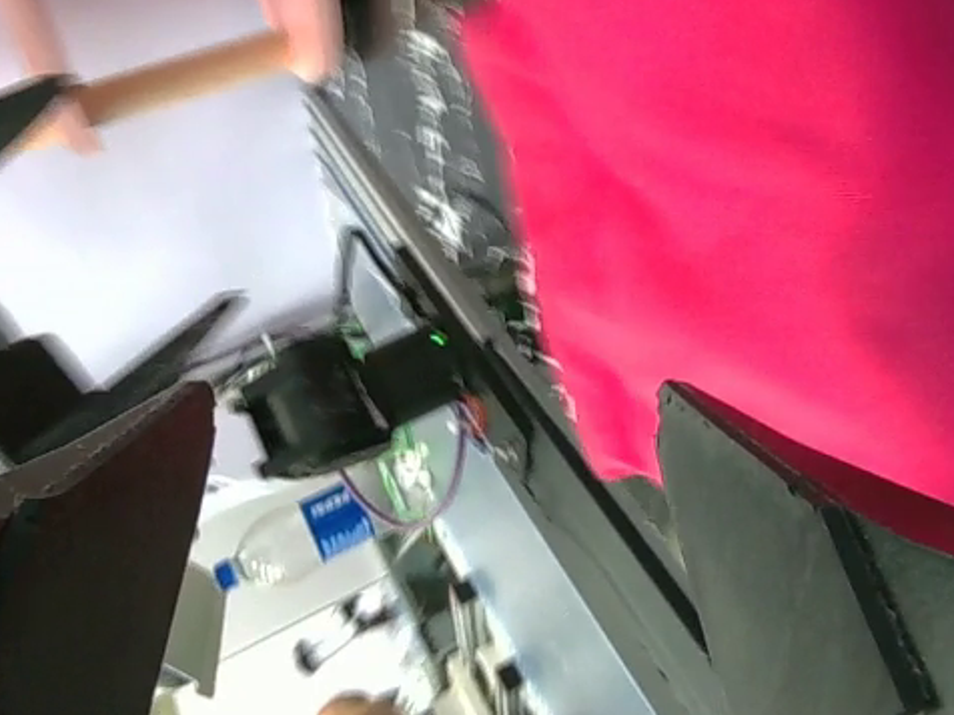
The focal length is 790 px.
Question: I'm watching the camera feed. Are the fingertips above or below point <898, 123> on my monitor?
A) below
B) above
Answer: A)

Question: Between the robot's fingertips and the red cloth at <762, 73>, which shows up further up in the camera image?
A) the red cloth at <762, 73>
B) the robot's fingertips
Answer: A)

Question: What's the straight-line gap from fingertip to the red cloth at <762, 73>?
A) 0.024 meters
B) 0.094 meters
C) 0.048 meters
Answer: B)

